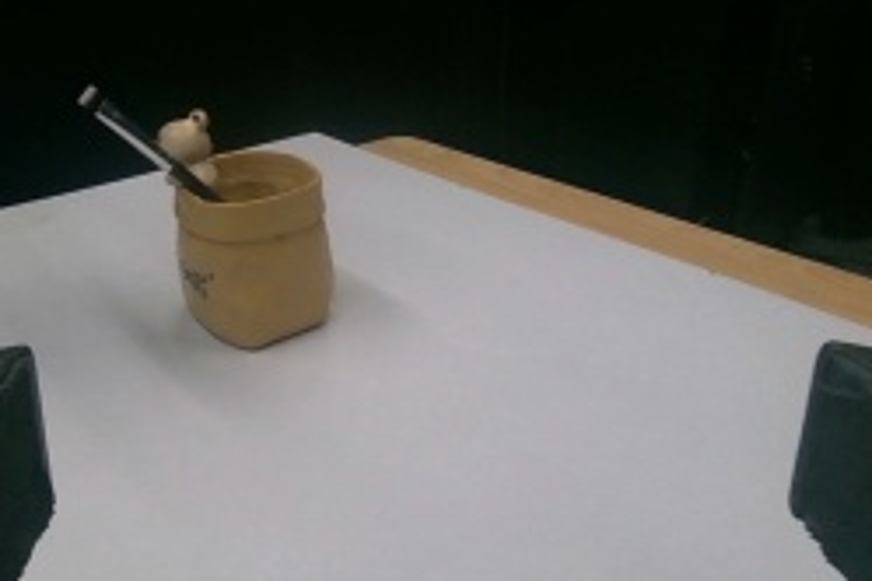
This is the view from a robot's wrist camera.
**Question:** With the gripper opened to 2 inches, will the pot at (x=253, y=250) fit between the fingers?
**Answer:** no

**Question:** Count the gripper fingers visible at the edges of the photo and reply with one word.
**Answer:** Two

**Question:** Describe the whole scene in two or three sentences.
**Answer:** A tan, sack-shaped holder with a small pale figure on its rim stands on a white surface, with a slim black and white pen or pencil leaning out of it. A strip of light wood runs along the far right edge of the surface, and the background is very dark. Two dark gripper fingers show at the left and right edges of the view.

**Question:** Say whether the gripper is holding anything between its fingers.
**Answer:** No, it's empty.

